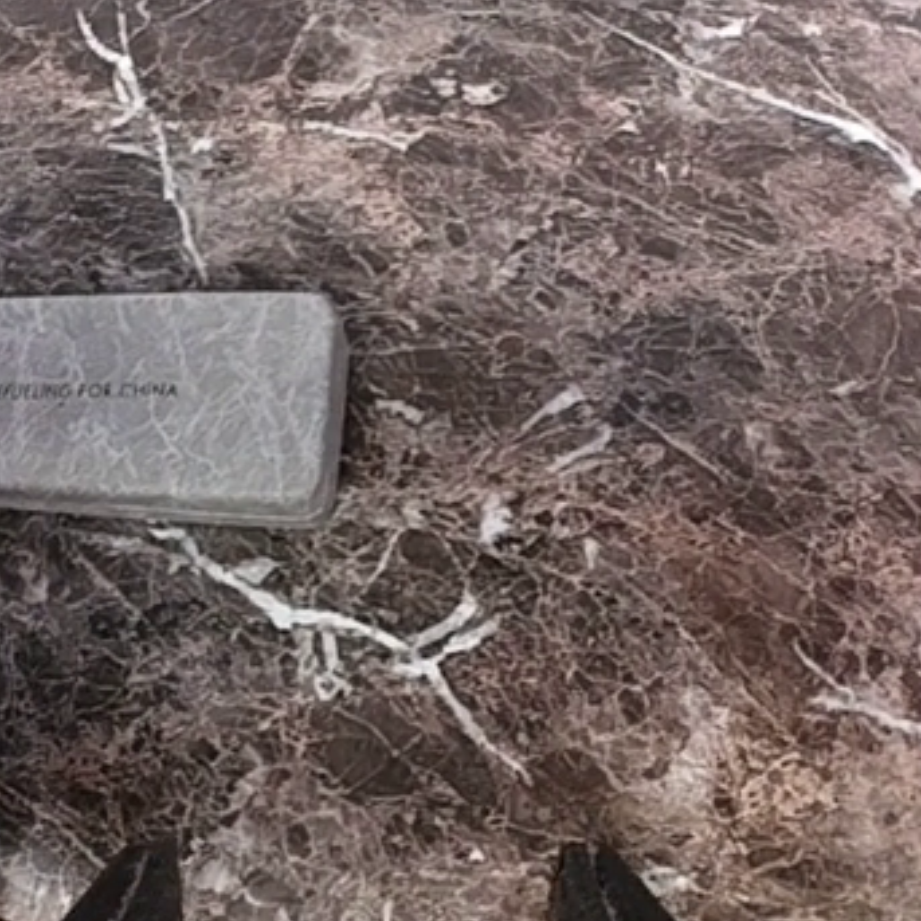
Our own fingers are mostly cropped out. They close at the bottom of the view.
Input: Say whether the rectangular grey textured case located at (175,406) is left of the gripper.
Output: yes
Input: In the approach direction, what's the distance between the fingertips and the rectangular grey textured case located at (175,406)?
Output: The rectangular grey textured case located at (175,406): 181 mm.
